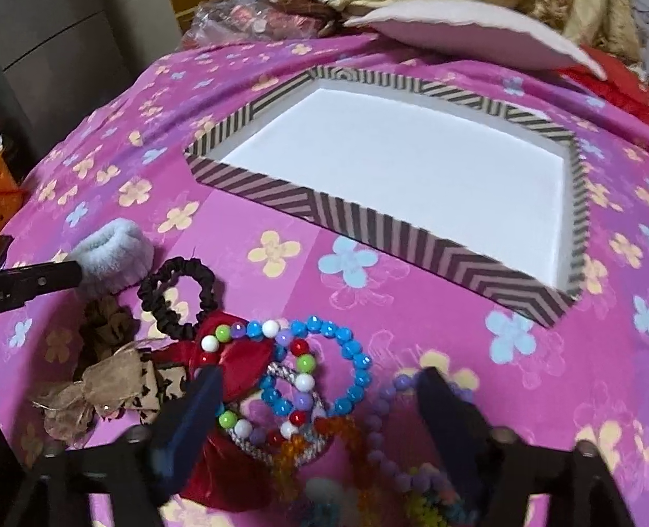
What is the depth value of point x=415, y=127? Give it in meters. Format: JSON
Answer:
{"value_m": 0.306}
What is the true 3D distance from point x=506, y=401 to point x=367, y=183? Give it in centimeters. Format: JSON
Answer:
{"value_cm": 19.4}
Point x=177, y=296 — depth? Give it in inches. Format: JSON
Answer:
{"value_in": 8.3}
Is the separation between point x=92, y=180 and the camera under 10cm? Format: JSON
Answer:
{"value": false}
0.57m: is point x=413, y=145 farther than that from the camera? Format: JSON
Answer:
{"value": false}
